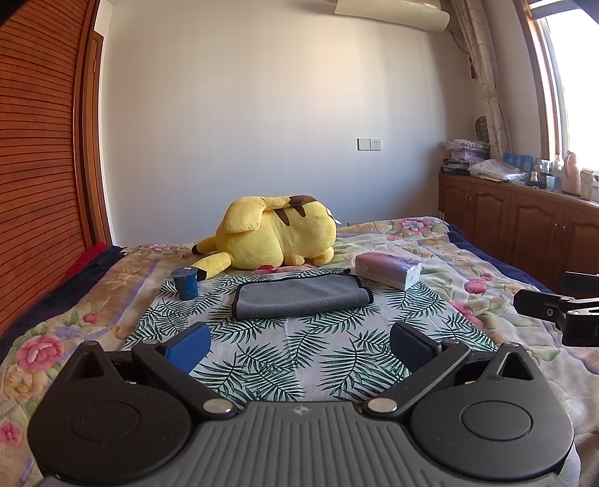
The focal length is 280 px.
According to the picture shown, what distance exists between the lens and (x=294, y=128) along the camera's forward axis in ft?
5.59

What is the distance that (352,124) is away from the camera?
68.44 inches

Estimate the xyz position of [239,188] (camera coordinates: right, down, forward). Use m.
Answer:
(-0.421, -0.473, 1.788)

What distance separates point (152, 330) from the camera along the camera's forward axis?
50.0 cm

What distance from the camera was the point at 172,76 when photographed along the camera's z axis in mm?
1443

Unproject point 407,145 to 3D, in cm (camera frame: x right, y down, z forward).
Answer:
(76.3, -83.0, 181.9)

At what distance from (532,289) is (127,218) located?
2291 mm

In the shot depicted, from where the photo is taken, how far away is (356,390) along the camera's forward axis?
0.35 metres

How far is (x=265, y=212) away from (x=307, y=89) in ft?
4.10

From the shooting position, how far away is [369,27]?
1477 mm

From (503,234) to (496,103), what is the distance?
37.80 inches

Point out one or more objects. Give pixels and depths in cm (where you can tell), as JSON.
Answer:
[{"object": "black hem", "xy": [234, 304], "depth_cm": 56.1}, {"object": "tissue pack", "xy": [388, 270], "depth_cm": 66.0}, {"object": "wooden wardrobe", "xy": [37, 169]}, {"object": "blue cup", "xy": [185, 284], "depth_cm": 62.2}, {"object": "yellow plush toy", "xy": [273, 236], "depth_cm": 85.5}]

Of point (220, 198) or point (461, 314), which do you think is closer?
point (461, 314)

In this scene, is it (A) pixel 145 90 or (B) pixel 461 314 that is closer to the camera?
(B) pixel 461 314

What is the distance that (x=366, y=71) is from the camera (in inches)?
63.43

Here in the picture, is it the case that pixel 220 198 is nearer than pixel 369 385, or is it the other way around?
pixel 369 385

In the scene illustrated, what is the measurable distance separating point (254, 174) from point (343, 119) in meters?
0.71

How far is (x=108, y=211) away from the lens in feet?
5.44
